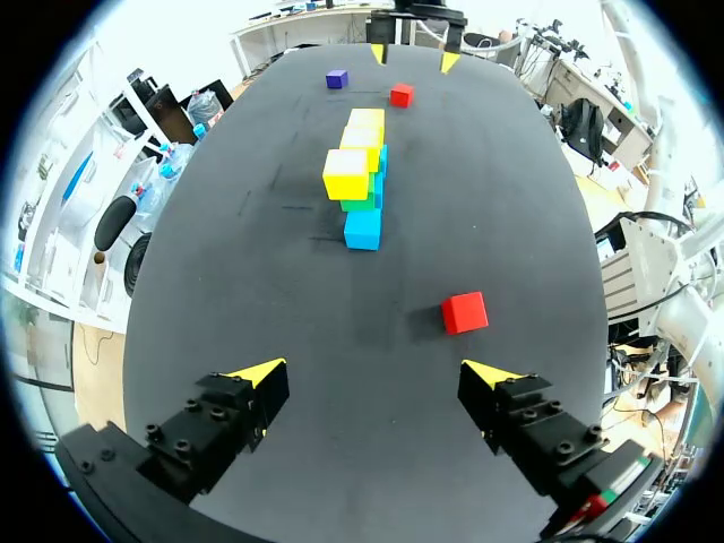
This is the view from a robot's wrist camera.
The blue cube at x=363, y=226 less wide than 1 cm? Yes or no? No.
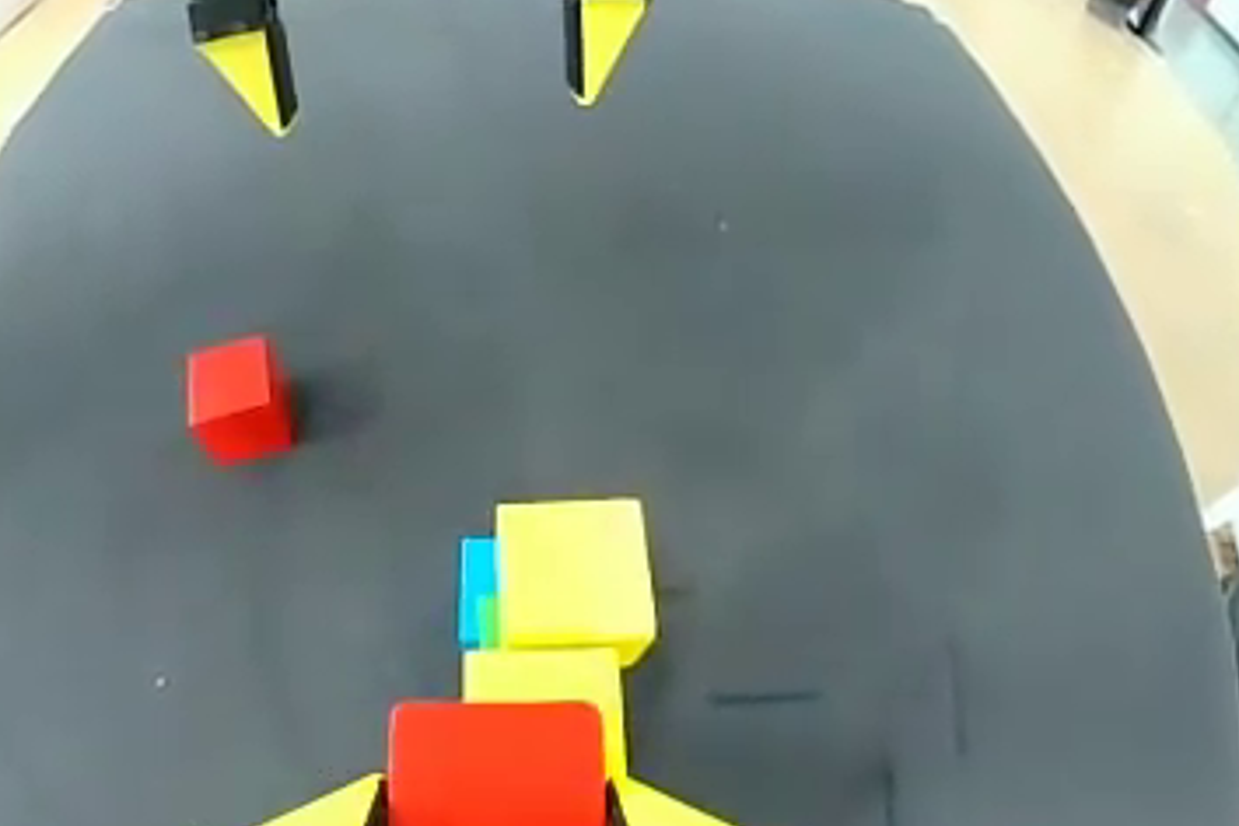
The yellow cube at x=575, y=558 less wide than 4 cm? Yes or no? Yes.
